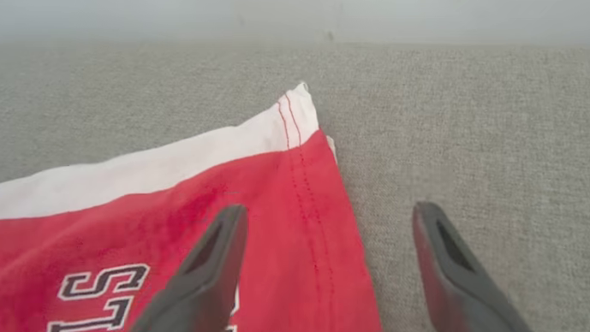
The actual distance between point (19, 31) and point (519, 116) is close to 626 mm.
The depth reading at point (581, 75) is 190 mm.
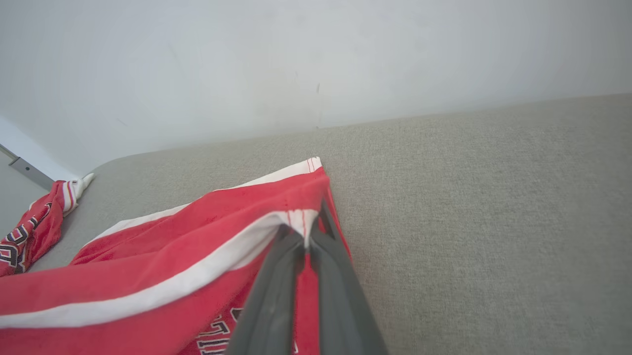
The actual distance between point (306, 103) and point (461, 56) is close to 288 mm.
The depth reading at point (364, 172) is 274 mm.
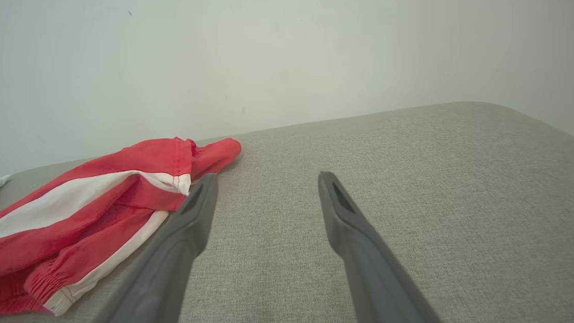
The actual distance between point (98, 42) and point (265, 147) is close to 506 mm.
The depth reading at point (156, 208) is 254 mm.
